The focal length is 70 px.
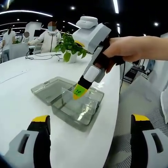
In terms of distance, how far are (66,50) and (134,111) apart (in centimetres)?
67.5

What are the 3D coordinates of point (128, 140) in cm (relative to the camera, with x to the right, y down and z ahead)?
(11.2, 14.8, 12.1)

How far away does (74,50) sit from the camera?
2.079ft

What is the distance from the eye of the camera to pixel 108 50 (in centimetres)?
11.8

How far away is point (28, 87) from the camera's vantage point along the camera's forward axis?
0.878 feet

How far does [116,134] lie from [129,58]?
221 millimetres

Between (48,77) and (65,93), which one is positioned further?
(48,77)

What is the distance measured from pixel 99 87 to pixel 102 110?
0.17 metres

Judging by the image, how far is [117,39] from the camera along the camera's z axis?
0.11 metres

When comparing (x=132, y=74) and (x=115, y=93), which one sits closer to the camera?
(x=115, y=93)

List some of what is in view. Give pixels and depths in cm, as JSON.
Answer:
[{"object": "box", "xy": [90, 113], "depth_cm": 22.8}]

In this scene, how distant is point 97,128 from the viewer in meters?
0.18

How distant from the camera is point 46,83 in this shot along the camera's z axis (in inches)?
11.03

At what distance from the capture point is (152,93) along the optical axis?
0.17 metres

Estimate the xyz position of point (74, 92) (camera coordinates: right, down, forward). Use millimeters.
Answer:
(-22, 20, 163)

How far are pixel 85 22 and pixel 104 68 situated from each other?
10.4cm

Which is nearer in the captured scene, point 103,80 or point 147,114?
point 147,114

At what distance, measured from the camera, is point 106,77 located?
0.56 m
